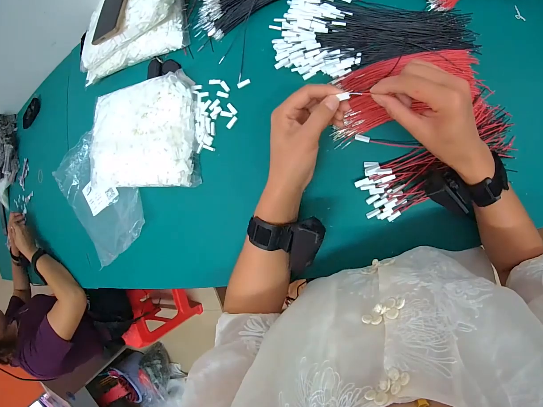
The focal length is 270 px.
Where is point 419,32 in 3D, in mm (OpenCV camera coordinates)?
(193, -240, 281)

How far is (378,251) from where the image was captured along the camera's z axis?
35.5 cm

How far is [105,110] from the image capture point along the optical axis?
1.284 ft

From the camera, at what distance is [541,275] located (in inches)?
6.72

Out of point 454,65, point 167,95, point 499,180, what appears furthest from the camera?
point 167,95

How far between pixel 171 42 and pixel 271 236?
349mm

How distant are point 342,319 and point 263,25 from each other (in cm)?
40.3

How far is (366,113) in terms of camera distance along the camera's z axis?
321 mm

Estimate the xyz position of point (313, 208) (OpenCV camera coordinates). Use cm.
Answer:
(5.8, 0.7, 37.9)

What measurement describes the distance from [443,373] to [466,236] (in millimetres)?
229

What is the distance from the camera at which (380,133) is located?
12.86 inches

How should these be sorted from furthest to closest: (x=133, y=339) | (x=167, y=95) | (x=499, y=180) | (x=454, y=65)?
(x=133, y=339) → (x=167, y=95) → (x=454, y=65) → (x=499, y=180)

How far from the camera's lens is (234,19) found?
344mm

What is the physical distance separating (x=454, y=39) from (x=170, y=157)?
449 mm

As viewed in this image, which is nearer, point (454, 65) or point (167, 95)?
point (454, 65)

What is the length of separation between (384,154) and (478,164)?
136 mm

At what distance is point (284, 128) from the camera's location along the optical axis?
278mm

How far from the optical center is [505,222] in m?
0.23

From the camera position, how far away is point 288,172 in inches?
11.35

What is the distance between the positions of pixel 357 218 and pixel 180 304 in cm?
112.1

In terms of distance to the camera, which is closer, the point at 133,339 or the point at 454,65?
the point at 454,65

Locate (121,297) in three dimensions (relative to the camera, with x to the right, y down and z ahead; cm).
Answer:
(-56.7, 33.8, 85.6)
